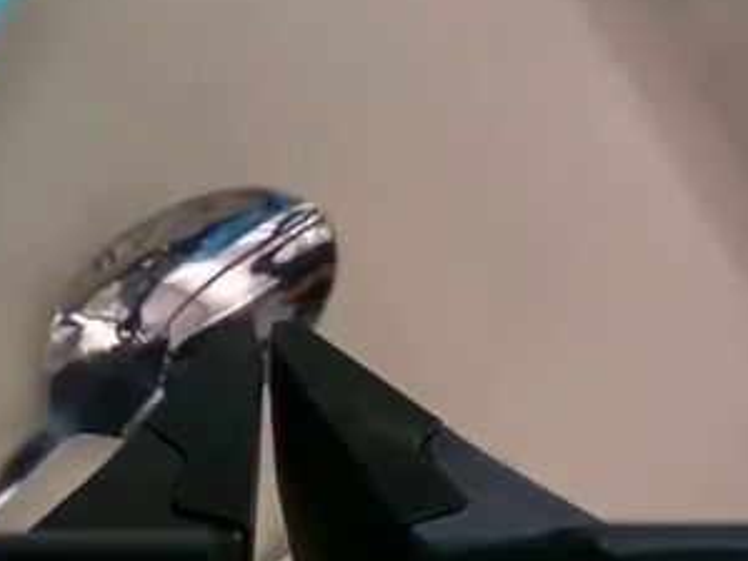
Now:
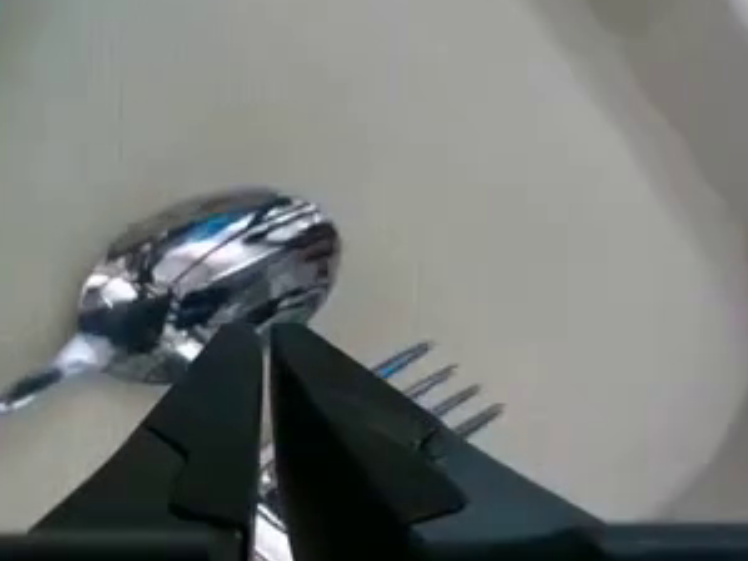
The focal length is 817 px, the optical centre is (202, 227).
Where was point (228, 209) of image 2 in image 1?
moved
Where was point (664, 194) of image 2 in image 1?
[740, 277]
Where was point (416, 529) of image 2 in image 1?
on the gripper
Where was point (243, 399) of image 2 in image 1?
on the gripper
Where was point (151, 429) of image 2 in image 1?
on the gripper
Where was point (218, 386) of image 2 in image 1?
on the gripper
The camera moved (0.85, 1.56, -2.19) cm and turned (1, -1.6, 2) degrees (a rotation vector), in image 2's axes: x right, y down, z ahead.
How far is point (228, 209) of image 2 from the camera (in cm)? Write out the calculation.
Same point in image 1: it moved, so can't triangulate
Estimated depth: about 15.8 cm
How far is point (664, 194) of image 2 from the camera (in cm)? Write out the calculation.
Same point in image 1: (740, 277)
Lens distortion: small
Without the rotation = (740, 277) rotated by (-1, 1.6, -2) degrees = (776, 273)
Disparity in x = 776 - 664 = 112 px
Pixels from centre = 776 - 202 = 574 px
Depth = (focal length * move right - pixels from centre * move ahead) / disparity = (817 * 0.85 - 574 * (-2.19)) / 112 = (694.45 - (-1257.06)) / 112 = 1951.51 / 112 = 17.4 cm
